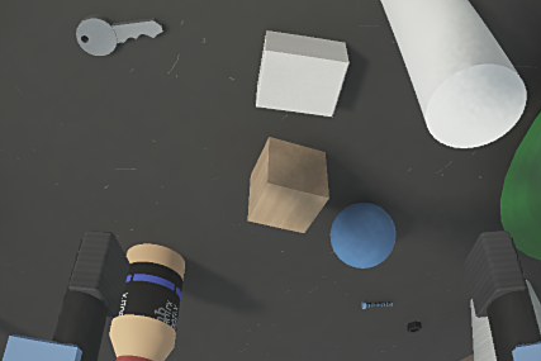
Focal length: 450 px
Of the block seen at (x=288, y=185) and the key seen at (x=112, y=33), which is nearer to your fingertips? the block
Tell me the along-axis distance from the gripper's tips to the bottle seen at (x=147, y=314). approximately 1.8 in
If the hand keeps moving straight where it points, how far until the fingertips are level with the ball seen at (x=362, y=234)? approximately 2.9 in
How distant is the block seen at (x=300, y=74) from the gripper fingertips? approximately 3.4 in
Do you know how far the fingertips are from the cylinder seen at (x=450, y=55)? approximately 2.8 in
